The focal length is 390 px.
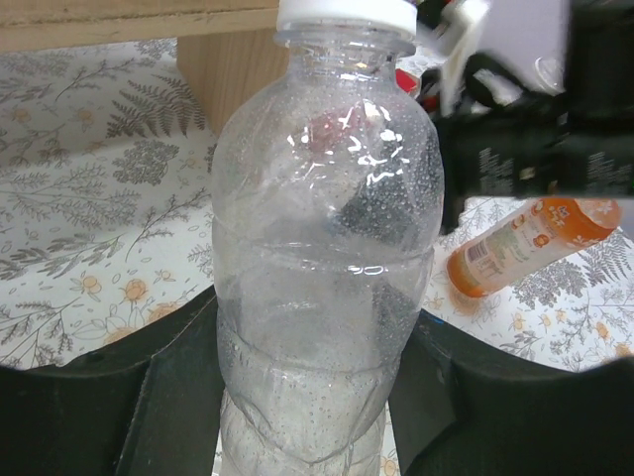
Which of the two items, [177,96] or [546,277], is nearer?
[177,96]

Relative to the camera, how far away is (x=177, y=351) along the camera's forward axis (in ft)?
0.274

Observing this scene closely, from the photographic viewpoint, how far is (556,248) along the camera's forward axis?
0.346m

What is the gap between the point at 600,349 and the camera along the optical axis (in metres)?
0.491

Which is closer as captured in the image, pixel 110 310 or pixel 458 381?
pixel 458 381

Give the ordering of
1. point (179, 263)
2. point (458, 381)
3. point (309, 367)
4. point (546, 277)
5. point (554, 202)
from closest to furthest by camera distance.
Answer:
1. point (458, 381)
2. point (309, 367)
3. point (554, 202)
4. point (179, 263)
5. point (546, 277)

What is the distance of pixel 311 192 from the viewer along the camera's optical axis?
0.248 feet

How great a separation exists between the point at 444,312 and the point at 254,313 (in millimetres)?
399

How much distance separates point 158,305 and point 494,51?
0.770m

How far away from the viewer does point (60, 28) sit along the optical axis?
19.2 cm

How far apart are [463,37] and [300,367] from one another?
21.0 cm

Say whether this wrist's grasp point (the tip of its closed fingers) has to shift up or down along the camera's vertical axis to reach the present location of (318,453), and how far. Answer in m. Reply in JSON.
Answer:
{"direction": "down", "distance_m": 0.032}

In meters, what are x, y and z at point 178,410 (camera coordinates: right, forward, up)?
(-0.029, 0.085, -0.037)

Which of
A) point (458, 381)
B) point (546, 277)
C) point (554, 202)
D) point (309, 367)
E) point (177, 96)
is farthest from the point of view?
point (546, 277)

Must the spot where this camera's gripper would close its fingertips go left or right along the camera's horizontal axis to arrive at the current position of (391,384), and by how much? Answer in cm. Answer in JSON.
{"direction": "right", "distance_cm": 2.3}

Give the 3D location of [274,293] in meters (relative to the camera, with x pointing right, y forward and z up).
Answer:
(-0.007, 0.083, -0.011)

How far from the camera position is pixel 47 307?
32.2cm

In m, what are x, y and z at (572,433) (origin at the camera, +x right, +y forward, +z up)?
(0.028, 0.041, -0.021)

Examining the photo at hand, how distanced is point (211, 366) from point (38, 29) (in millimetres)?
191

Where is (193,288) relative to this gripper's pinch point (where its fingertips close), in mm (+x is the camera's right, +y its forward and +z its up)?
(-108, 219, -26)

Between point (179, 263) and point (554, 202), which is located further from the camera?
point (179, 263)

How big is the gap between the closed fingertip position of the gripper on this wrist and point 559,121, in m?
0.171

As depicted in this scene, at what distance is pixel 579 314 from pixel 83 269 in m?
0.586

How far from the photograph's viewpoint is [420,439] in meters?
0.086

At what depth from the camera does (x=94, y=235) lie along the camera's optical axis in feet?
1.185

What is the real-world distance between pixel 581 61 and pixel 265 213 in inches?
7.99

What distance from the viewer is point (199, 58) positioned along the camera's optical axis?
0.424 m
